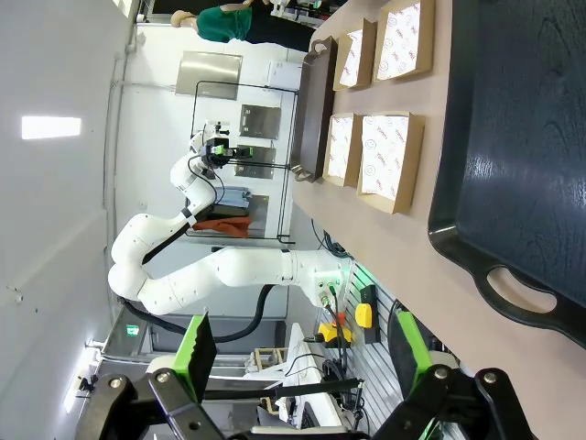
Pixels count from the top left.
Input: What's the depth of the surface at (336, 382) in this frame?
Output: 68.9 centimeters
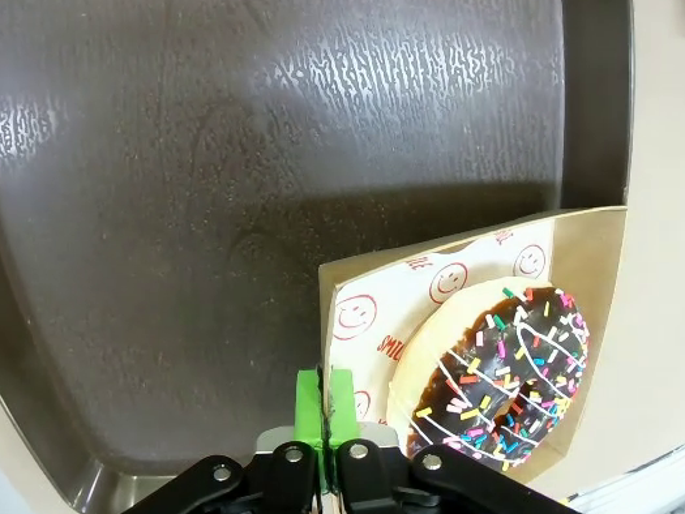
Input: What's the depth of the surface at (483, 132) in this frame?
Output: 17.8 centimeters
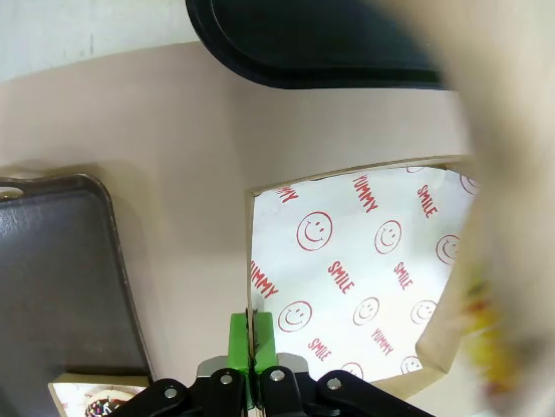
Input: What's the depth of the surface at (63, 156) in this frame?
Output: 30.5 centimeters
